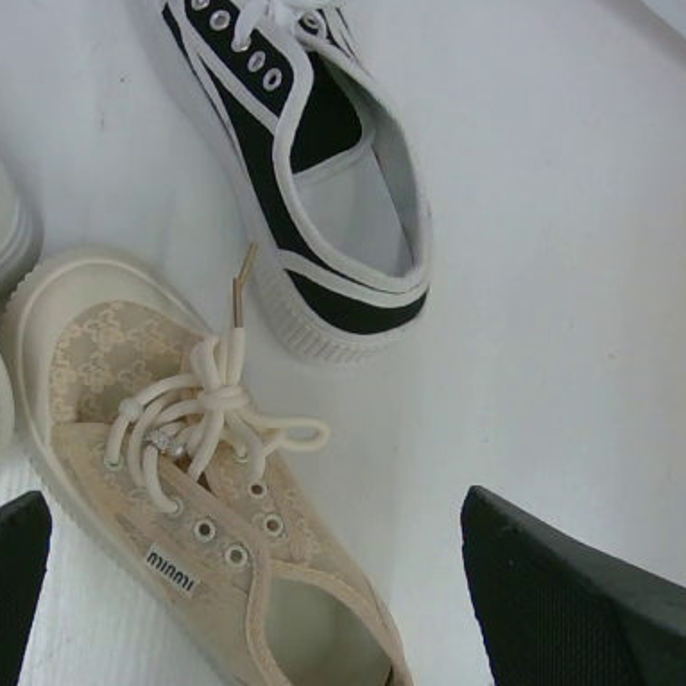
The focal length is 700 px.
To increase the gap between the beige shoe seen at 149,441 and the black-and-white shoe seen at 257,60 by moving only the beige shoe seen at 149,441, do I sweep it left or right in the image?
left
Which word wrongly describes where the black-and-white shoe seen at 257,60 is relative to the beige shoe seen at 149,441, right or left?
left
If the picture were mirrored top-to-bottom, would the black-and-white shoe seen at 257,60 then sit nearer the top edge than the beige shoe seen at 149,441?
no
